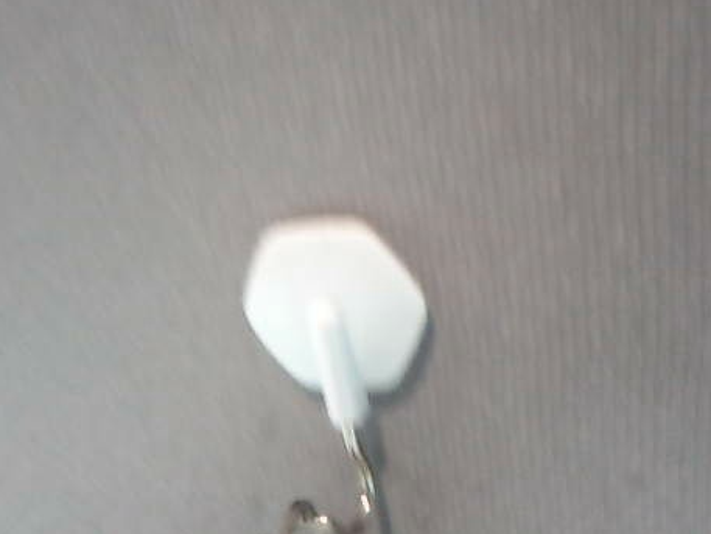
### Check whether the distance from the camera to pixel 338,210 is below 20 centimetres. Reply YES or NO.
YES

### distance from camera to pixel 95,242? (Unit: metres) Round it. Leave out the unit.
0.13

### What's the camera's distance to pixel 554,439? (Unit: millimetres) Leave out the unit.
113

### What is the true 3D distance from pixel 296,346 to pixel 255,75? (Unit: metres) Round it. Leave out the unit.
0.04

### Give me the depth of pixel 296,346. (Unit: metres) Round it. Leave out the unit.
0.12

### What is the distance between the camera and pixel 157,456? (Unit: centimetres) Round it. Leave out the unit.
15

